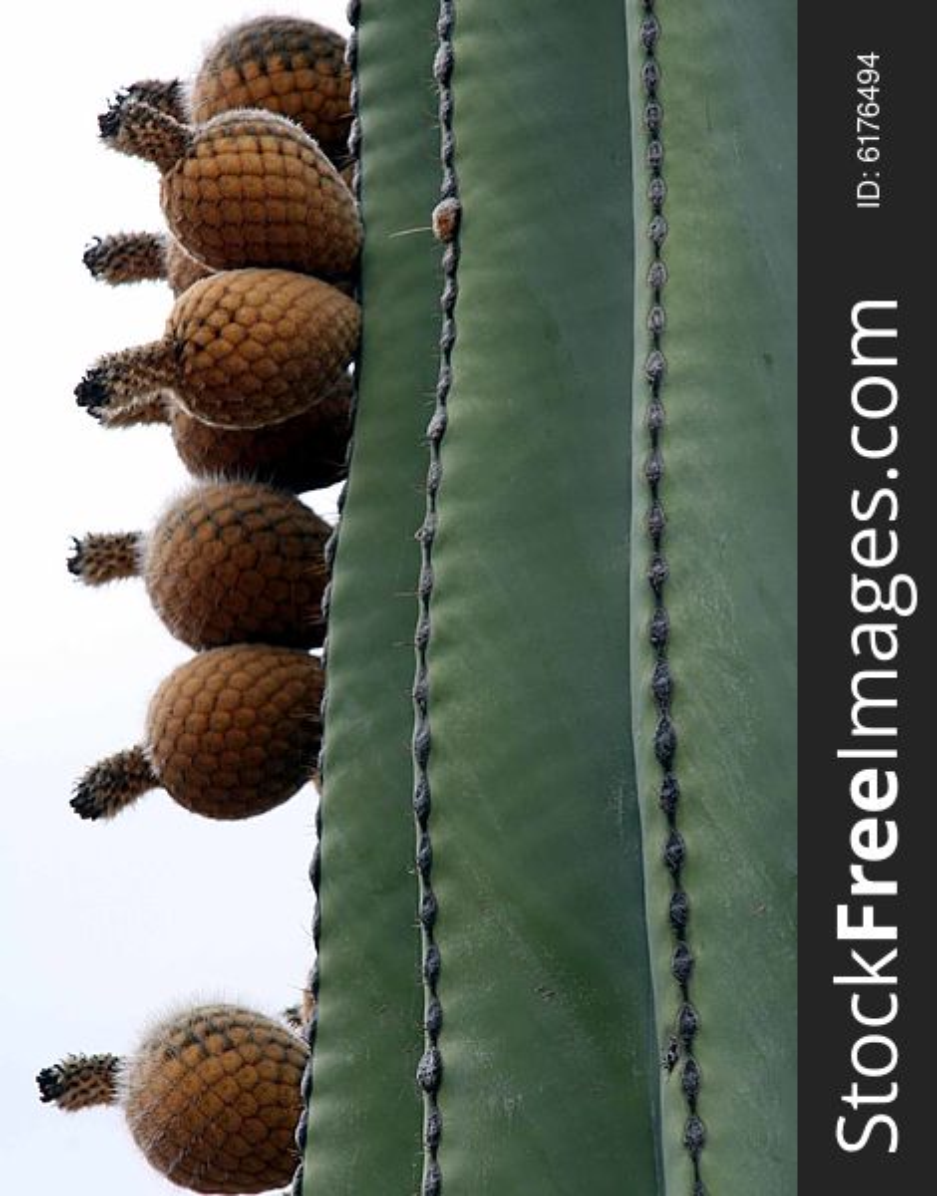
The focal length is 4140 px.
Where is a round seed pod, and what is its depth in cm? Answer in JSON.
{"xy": [236, 351], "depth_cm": 112.6}
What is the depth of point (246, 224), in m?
1.144
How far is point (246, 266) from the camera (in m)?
1.152
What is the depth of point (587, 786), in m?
1.033
